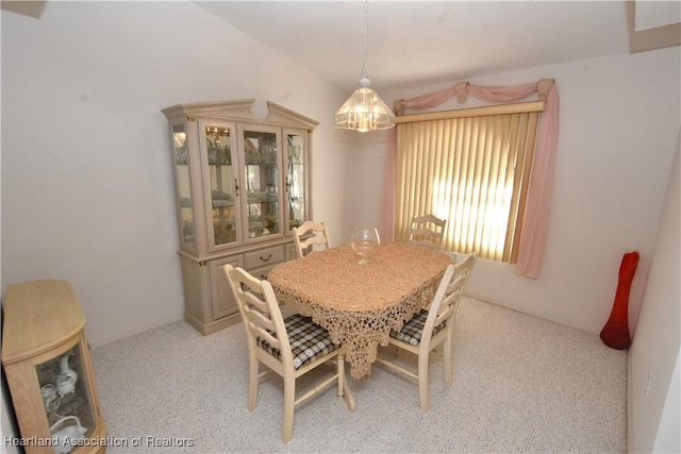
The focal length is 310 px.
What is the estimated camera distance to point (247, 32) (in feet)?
9.20

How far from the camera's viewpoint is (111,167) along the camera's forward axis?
2264mm

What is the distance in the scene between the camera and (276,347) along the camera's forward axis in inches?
59.3

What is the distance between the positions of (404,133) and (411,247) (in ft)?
5.32

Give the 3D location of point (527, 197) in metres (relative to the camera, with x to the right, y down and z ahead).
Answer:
(1.69, -0.27, 2.79)

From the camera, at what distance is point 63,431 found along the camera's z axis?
1401mm

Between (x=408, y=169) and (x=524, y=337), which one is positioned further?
(x=408, y=169)

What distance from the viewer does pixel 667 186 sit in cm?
217

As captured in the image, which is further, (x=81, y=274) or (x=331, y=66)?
(x=331, y=66)

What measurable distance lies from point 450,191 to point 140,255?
2.96 meters

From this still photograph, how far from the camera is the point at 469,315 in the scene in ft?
9.70

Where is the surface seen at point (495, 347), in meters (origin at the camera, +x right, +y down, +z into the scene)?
(1.22, 0.95, 2.44)

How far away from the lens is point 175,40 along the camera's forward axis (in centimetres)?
245

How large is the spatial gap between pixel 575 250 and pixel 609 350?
801mm

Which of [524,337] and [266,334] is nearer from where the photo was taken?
[266,334]

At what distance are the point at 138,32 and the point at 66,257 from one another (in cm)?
171

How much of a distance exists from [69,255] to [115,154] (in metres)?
0.78

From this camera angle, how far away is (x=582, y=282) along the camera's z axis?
266 centimetres

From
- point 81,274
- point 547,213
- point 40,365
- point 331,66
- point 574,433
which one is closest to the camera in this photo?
point 40,365

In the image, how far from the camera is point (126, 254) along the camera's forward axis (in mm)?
2434

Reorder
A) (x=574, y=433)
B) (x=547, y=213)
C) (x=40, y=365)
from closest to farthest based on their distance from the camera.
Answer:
(x=40, y=365) → (x=574, y=433) → (x=547, y=213)

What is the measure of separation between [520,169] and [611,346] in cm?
157

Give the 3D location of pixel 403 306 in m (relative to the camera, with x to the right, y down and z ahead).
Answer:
(0.34, 0.43, 1.65)
